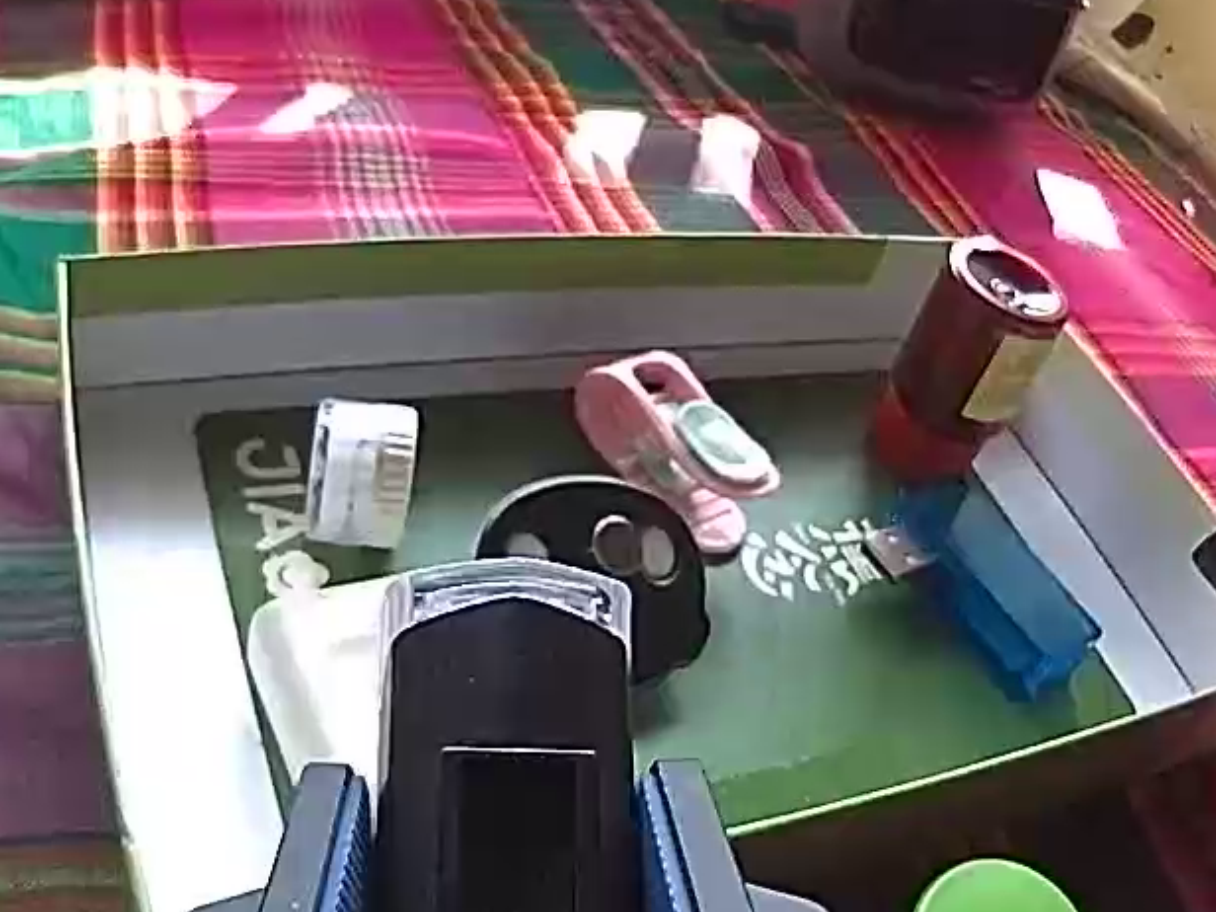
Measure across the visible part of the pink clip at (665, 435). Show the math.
True span ≈ 4.7 cm
Endpoints: (601, 365), (748, 526)
Span in pixels = √((748 − 601)² + (526 − 365)²) = 218 px
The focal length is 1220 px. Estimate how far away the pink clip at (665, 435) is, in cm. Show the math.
Depth = focal length × true span / span in pixels = 1220 × 4.7 / 218 = 26.3 cm
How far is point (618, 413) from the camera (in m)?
0.262
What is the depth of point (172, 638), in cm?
21.5
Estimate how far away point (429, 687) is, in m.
0.119
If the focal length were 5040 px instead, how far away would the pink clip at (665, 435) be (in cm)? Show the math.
Depth = focal length × true span / span in pixels = 5040 × 4.7 / 218 = 108.7 cm
